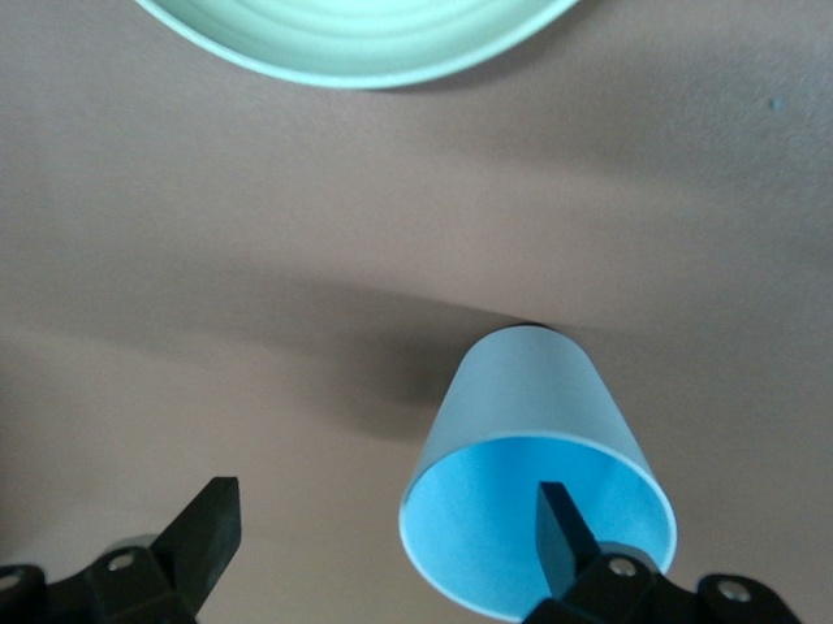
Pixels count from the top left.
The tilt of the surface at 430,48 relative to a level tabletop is 54 degrees.
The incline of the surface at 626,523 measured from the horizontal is 88 degrees.
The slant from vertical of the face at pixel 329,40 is 48 degrees.
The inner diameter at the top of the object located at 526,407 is 3 inches.
